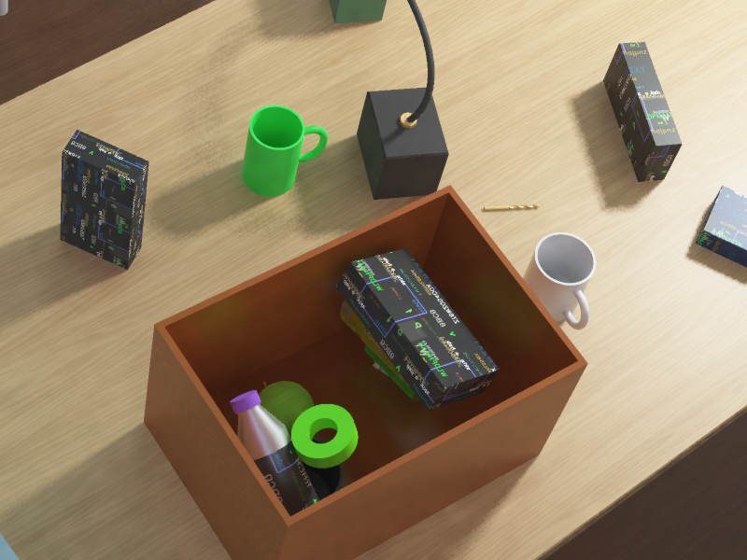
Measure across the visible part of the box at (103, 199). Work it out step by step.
Real size ≈ 10.0 cm
Edges: (60, 195), (145, 203)
Apparent size = √((145 - 60)² + (203 - 195)²) = 85 px
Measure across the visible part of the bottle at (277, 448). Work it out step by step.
Real size ≈ 4.5 cm
Edges: (255, 463), (291, 440)
Apparent size = √((291 - 255)² + (463 - 440)²) = 43 px
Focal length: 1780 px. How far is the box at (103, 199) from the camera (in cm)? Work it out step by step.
Distance from the camera = focal length × real size / apparent size = 1780 × 10.0 / 85 = 209.4 cm
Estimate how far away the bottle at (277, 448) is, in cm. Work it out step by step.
Distance from the camera = focal length × real size / apparent size = 1780 × 4.5 / 43 = 186.3 cm
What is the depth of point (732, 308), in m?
2.234
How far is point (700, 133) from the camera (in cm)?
237.6
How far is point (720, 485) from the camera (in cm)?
301.8
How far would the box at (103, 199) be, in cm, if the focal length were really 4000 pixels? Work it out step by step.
Distance from the camera = focal length × real size / apparent size = 4000 × 10.0 / 85 = 470.6 cm
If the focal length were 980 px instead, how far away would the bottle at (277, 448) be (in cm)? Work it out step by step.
Distance from the camera = focal length × real size / apparent size = 980 × 4.5 / 43 = 102.6 cm
